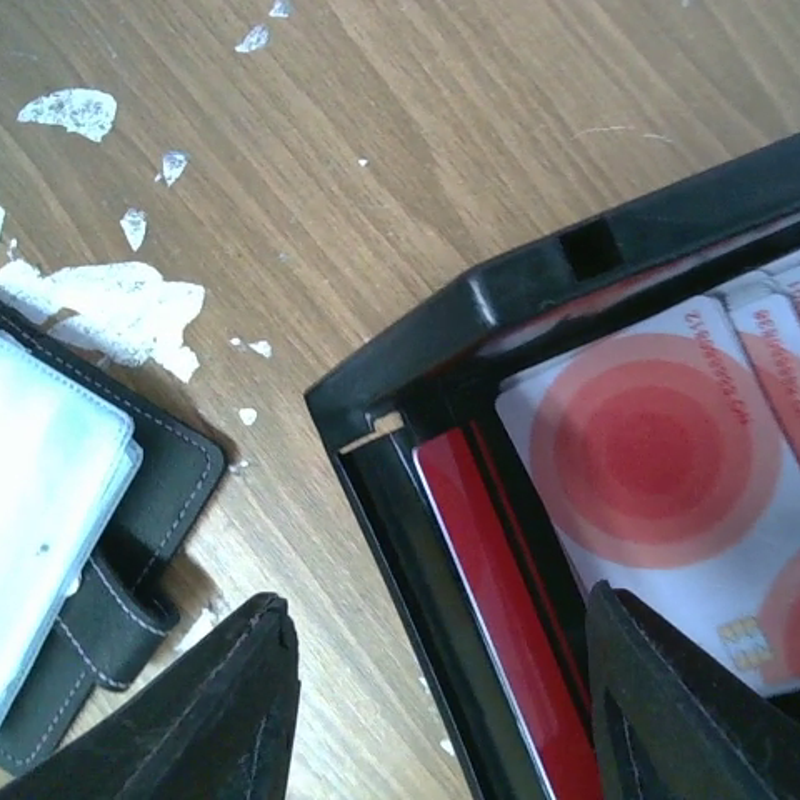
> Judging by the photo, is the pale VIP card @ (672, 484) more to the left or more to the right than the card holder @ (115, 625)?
right
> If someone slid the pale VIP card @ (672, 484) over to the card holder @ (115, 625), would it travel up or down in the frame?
down
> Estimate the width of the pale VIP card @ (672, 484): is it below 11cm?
yes
